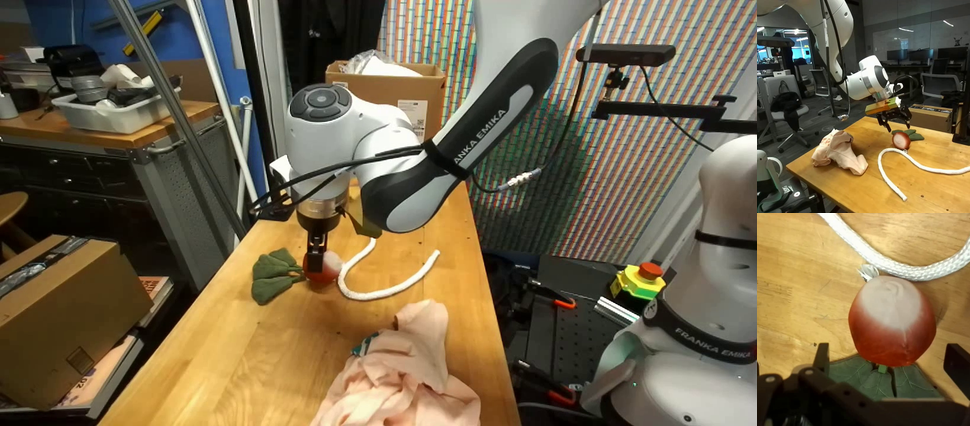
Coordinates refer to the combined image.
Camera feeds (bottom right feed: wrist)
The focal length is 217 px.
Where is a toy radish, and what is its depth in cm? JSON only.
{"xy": [892, 321], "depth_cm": 17.4}
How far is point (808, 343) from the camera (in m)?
0.300
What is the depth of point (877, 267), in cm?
21.4
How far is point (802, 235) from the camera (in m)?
0.237
